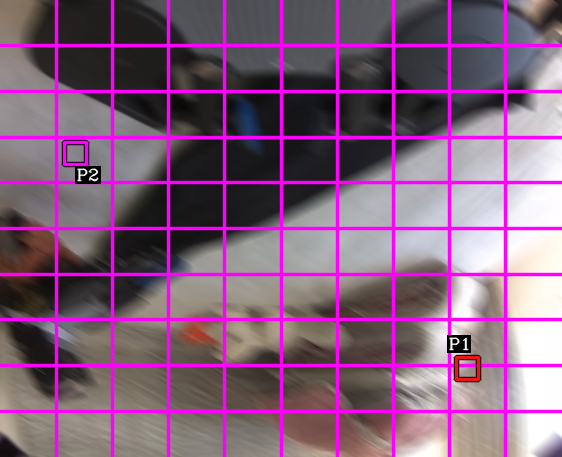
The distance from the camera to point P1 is 148.4 cm.
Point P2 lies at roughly 15.5 cm from the camera.
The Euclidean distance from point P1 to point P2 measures 258.0 cm.
